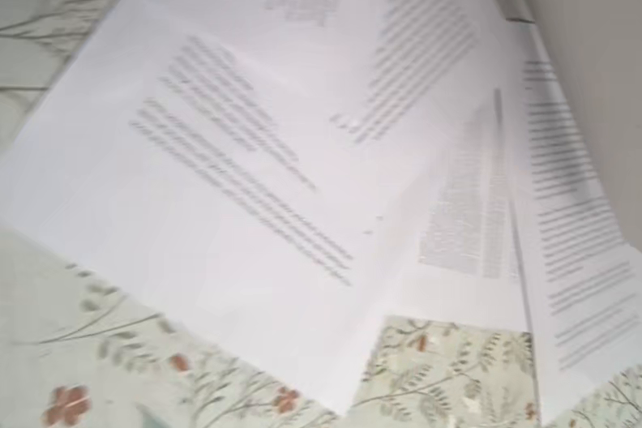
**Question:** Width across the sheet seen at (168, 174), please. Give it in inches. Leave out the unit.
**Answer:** 5.0

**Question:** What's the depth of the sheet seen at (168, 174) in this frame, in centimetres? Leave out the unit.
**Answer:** 25.7

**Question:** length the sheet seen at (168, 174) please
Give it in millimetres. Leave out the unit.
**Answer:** 206

